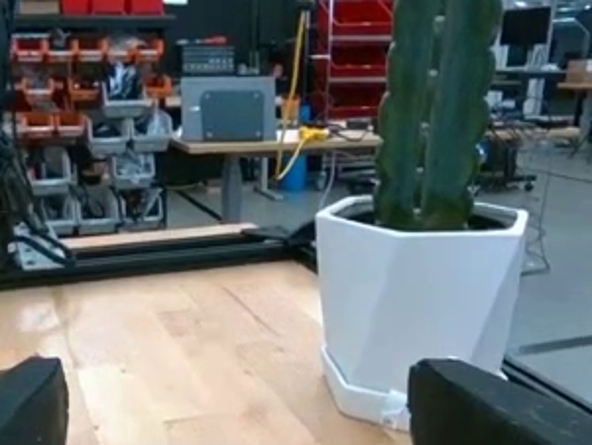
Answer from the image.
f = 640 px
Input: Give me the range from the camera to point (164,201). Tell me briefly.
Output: It's roughly 240 cm from the lens.
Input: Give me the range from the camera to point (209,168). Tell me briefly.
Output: It's roughly 288 cm from the lens.
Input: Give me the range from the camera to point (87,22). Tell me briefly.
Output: It's roughly 205 cm from the lens.
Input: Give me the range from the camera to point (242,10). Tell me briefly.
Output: It's roughly 455 cm from the lens.
